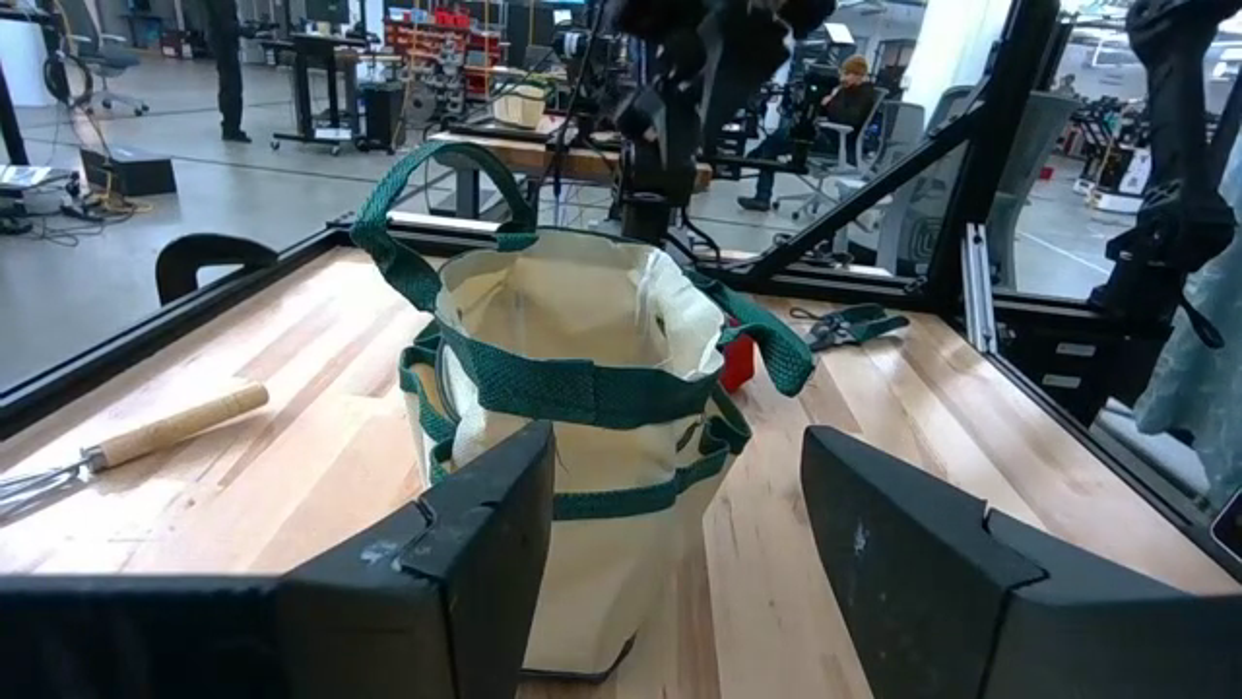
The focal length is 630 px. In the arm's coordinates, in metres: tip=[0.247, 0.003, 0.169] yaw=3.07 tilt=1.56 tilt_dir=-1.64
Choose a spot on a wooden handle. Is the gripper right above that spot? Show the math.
Wooden handle: at (158, 435)
Spot straight below the gripper: below the image
Gap right in the image ≈ -0.275 m
Gap up in the image ≈ 0.231 m
Image right, in the arm's axes = (cos(yaw), sin(yaw)) = (cos(3.07), sin(3.07)) = (-0.997, 0.072)
Image up, in the arm's axes = (-sin(yaw), cos(yaw)) = (-0.072, -0.997)
Move = gap right × image right + gap up × image up = -0.275 × (-0.997, 0.072) + 0.231 × (-0.072, -0.997) = (0.258, -0.250) m
Goal = tip + move = (0.247, 0.003) + (0.258, -0.250) = (0.505, -0.247) m
Distance to move = √(0.258² + (-0.250)²) = 0.359 m
Lined up (within 0.02 m)? 0.359 ≥ 0.02, so no
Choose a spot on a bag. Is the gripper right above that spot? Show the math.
Bag: at (623, 389)
Spot straight below the gripper: below the image
Gap right in the image ≈ -0.009 m
Gap up in the image ≈ 0.070 m
Image right, in the arm's axes = (cos(yaw), sin(yaw)) = (cos(3.07), sin(3.07)) = (-0.997, 0.072)
Image up, in the arm's axes = (-sin(yaw), cos(yaw)) = (-0.072, -0.997)
Move = gap right × image right + gap up × image up = -0.009 × (-0.997, 0.072) + 0.070 × (-0.072, -0.997) = (0.004, -0.070) m
Goal = tip + move = (0.247, 0.003) + (0.004, -0.070) = (0.251, -0.067) m
Distance to move = √(0.004² + (-0.070)²) = 0.070 m
Lined up (within 0.02 m)? 0.070 ≥ 0.02, so no
